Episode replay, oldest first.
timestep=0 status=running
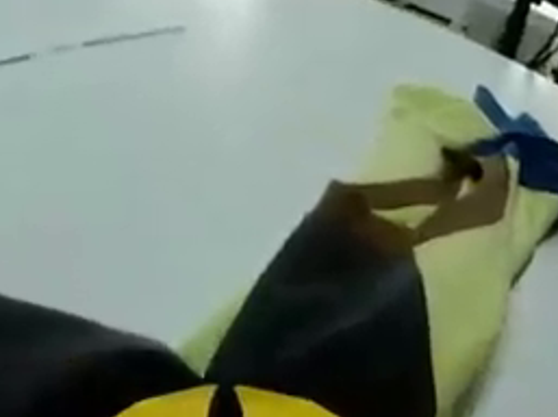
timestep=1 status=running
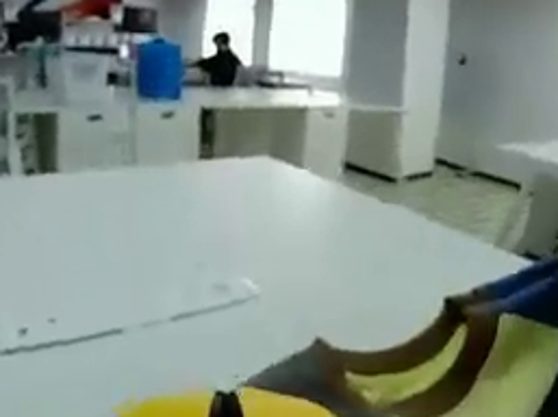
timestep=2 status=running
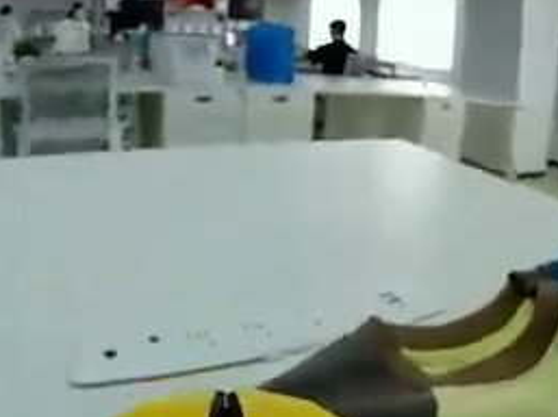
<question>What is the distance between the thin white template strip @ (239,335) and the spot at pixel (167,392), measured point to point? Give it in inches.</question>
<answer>2.9</answer>
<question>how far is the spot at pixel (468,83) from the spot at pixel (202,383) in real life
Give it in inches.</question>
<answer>174.8</answer>
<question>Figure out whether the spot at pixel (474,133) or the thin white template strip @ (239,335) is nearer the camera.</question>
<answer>thin white template strip @ (239,335)</answer>
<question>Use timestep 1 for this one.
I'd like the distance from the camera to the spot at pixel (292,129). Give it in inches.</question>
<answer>124.5</answer>
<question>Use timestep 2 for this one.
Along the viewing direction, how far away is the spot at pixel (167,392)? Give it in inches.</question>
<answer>9.9</answer>
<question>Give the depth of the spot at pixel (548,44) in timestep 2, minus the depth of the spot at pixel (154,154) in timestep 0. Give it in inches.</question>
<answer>132.9</answer>
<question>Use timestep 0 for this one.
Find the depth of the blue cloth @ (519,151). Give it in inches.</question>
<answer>10.8</answer>
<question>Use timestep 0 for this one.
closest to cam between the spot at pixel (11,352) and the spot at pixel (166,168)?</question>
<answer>spot at pixel (11,352)</answer>
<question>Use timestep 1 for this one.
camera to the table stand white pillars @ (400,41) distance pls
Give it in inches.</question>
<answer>157.8</answer>
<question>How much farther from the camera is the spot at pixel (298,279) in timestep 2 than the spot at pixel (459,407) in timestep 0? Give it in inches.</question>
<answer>9.5</answer>
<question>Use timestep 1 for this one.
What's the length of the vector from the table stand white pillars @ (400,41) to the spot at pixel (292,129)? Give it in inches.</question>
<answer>66.0</answer>
